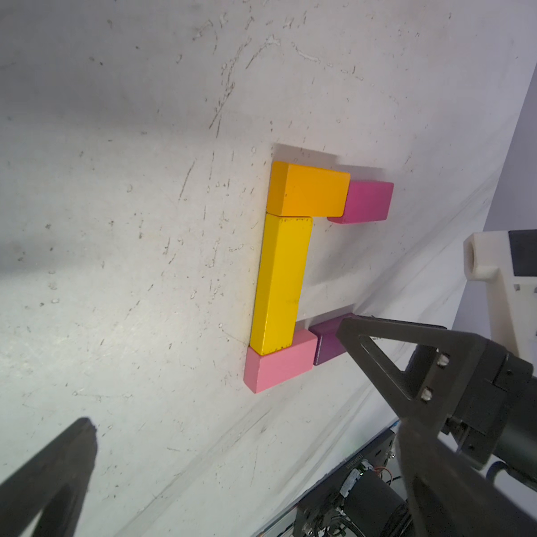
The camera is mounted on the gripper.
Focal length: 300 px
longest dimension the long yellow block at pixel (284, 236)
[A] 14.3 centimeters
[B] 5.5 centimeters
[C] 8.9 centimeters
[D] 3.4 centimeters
C
